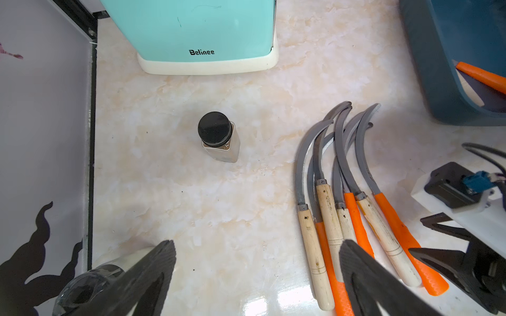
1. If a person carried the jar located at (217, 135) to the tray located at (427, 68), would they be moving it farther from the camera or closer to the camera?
farther
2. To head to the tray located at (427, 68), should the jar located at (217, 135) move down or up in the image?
up
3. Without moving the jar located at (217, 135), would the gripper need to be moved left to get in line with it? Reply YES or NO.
YES
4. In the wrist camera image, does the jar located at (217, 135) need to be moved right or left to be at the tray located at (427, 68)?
right
